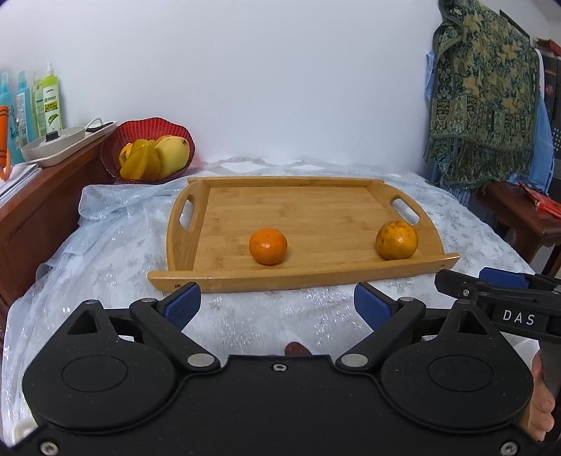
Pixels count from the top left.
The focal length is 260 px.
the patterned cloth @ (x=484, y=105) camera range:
58 cm
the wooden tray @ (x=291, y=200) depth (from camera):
44 cm
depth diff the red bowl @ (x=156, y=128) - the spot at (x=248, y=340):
34 cm
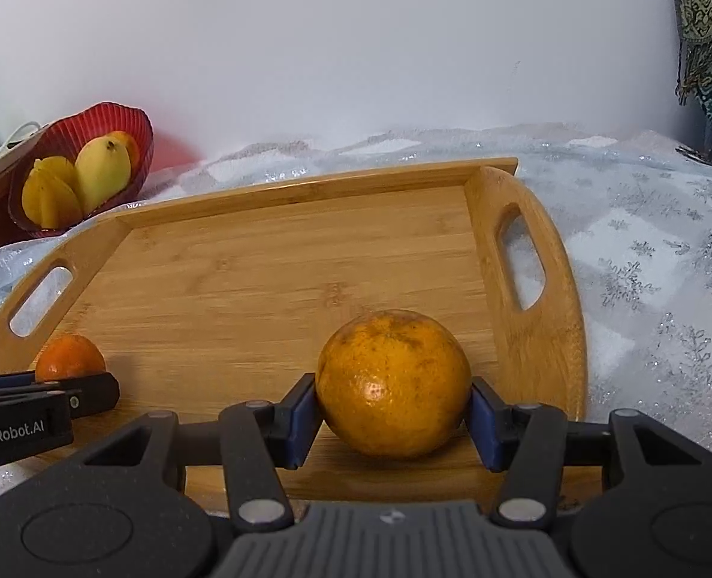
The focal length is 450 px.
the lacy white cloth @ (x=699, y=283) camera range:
21 cm
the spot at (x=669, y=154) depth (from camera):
37 cm
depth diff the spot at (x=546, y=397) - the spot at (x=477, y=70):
-36 cm
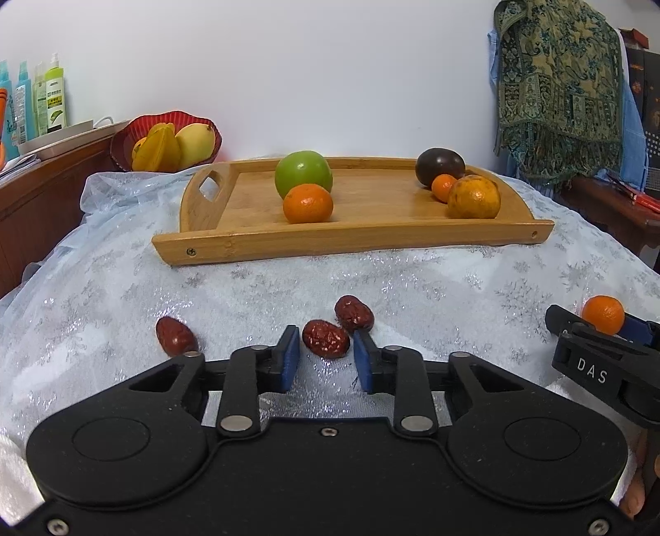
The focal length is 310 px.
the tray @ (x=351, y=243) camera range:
24 cm
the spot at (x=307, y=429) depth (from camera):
6 cm
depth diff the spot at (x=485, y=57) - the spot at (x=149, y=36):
14 cm
